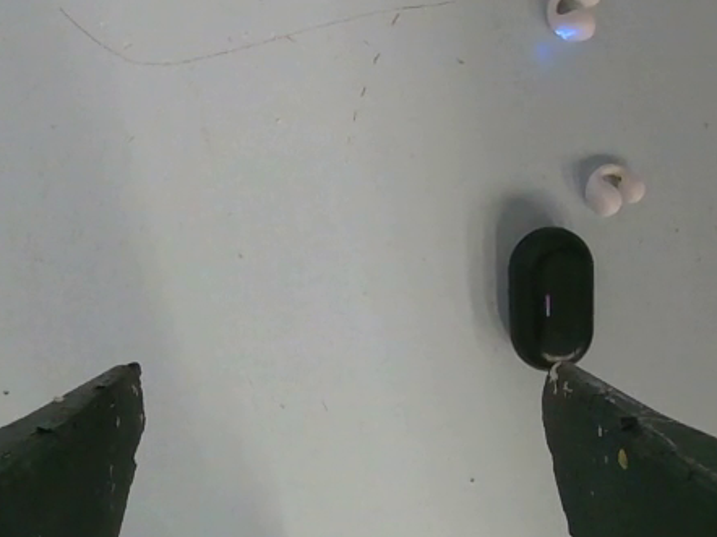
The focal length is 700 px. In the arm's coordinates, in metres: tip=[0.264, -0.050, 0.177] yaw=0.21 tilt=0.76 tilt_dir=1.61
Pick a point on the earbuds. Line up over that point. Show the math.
Earbuds: pixel (613, 189)
Going straight down, the gripper lands at: (282, 286)
Gap right in the picture ≈ 0.157 m
Gap up in the picture ≈ 0.043 m
Picture right, in the arm's axes = (cos(yaw), sin(yaw)) = (cos(0.21), sin(0.21)) = (0.978, 0.208)
Picture up, in the arm's axes = (-sin(yaw), cos(yaw)) = (-0.208, 0.978)
Move = gap right * picture right + gap up * picture up = 0.157 * (0.978, 0.208) + 0.043 * (-0.208, 0.978) = (0.145, 0.075) m
New position = tip + move = (0.264, -0.050) + (0.145, 0.075) = (0.409, 0.025) m
Distance to move = sqrt(0.145^2 + 0.075^2) = 0.163 m
Lined up before the move (within 0.02 m)? 0.163 >= 0.02, so no
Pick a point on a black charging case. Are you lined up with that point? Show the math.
Black charging case: pixel (550, 299)
Going straight down, the gripper lands at: (282, 286)
Gap right in the picture ≈ 0.118 m
Gap up in the picture ≈ -0.007 m
Picture right, in the arm's axes = (cos(yaw), sin(yaw)) = (cos(0.21), sin(0.21)) = (0.978, 0.208)
Picture up, in the arm's axes = (-sin(yaw), cos(yaw)) = (-0.208, 0.978)
Move = gap right * picture right + gap up * picture up = 0.118 * (0.978, 0.208) + (-0.007) * (-0.208, 0.978) = (0.117, 0.018) m
New position = tip + move = (0.264, -0.050) + (0.117, 0.018) = (0.381, -0.032) m
Distance to move = sqrt(0.117^2 + 0.018^2) = 0.118 m
Lined up (within 0.02 m)? 0.118 >= 0.02, so no
